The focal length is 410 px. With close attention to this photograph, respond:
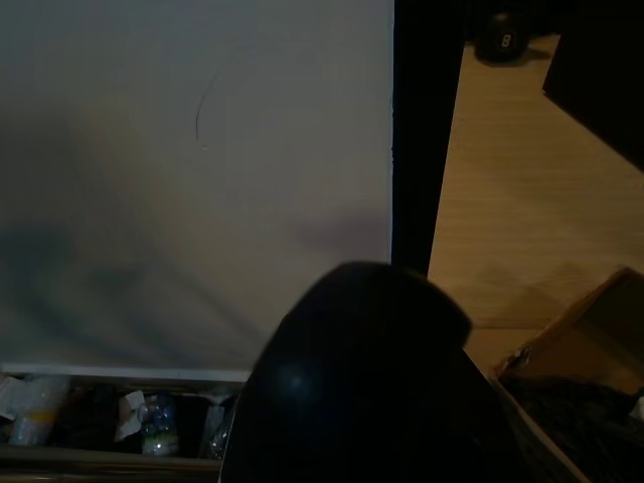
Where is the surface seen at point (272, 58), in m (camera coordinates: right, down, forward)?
(-0.024, -0.090, 0.204)

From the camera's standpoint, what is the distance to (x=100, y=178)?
0.28 meters

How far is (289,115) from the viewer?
0.23m

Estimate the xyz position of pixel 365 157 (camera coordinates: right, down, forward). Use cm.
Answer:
(2.9, -5.1, 25.4)

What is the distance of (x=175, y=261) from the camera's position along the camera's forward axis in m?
0.36

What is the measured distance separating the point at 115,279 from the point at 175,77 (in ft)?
0.82

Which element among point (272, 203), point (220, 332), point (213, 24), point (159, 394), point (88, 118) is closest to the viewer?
point (213, 24)

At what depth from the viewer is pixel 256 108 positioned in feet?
0.75

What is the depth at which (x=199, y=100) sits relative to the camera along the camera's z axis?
226 mm

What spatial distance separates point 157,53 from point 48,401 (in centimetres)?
66.6

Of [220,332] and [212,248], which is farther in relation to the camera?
[220,332]

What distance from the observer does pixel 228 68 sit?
21.0cm

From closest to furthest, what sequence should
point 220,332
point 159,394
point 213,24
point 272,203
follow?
point 213,24 → point 272,203 → point 220,332 → point 159,394

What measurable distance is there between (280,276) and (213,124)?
172 mm

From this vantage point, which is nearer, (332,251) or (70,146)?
(70,146)

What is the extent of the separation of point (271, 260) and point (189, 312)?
0.489 ft

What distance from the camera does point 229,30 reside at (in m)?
0.19

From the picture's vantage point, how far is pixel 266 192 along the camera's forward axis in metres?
0.29

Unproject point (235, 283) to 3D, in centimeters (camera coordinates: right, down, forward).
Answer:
(-8.0, 4.2, 39.0)

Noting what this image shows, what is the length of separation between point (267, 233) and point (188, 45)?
15.6 cm

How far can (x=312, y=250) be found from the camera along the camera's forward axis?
13.32 inches

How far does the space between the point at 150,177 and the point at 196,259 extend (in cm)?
10.1

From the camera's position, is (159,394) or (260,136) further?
(159,394)
